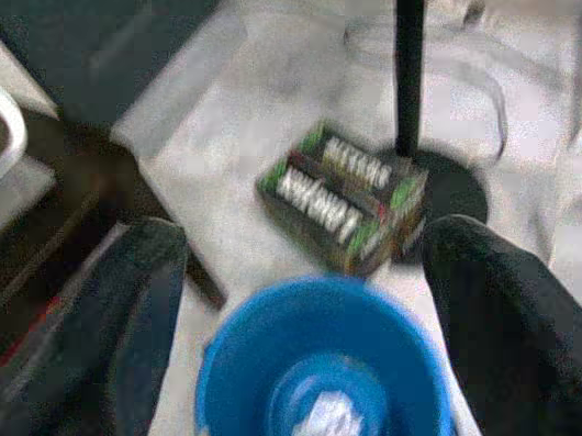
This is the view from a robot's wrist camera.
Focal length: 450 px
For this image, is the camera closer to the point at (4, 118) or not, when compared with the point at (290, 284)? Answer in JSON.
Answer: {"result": true}
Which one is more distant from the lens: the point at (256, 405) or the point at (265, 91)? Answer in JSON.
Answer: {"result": "point at (265, 91)"}
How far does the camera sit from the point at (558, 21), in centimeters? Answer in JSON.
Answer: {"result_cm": 102.0}
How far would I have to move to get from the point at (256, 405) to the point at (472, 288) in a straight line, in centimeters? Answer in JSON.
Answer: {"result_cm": 62.0}
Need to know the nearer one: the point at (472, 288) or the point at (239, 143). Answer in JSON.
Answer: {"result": "point at (472, 288)"}
